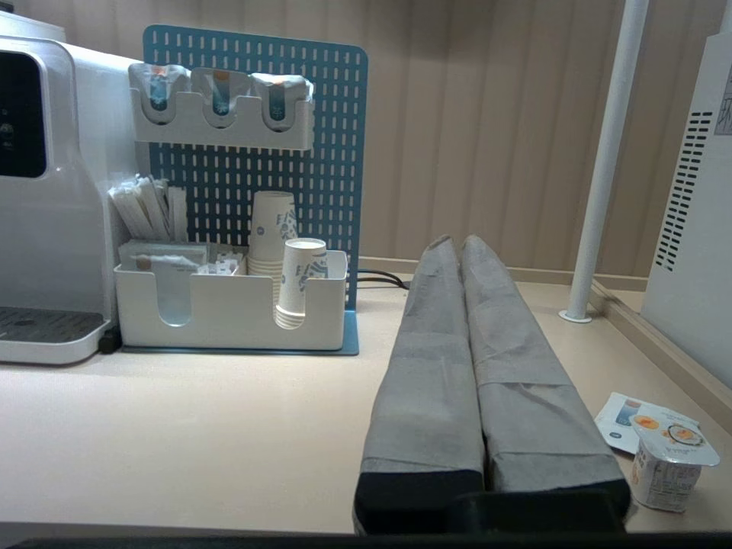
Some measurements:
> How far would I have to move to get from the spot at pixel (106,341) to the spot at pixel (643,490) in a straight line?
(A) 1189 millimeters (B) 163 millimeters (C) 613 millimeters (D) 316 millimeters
(C) 613 millimeters
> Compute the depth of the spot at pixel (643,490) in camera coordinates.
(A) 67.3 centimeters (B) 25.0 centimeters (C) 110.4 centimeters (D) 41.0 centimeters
(D) 41.0 centimeters
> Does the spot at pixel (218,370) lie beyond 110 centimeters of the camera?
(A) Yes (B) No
(B) No
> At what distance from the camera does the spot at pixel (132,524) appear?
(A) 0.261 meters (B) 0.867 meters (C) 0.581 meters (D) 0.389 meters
(D) 0.389 meters
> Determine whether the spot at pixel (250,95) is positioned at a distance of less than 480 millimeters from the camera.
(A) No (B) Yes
(A) No
